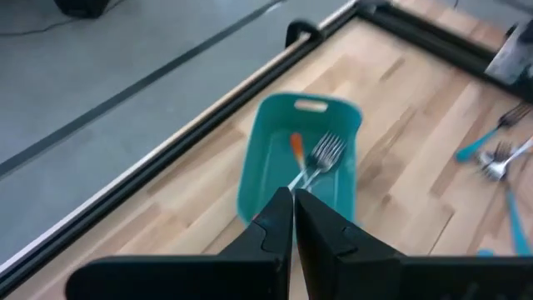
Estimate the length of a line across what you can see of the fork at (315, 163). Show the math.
True span ≈ 3.4 cm
Edge pixels: (307, 158), (326, 171)
Span in the image = √((326 − 307)² + (171 − 158)²) = 23 px
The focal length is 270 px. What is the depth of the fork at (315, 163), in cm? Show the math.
Depth = focal length × true span ÷ span in the image = 270 × 3.4 ÷ 23 = 39.9 cm
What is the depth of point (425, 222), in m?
0.377
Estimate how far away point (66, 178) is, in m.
1.336
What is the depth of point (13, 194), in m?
1.291
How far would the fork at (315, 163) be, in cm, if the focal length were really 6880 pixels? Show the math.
Depth = focal length × true span ÷ span in the image = 6880 × 3.4 ÷ 23 = 1017.0 cm
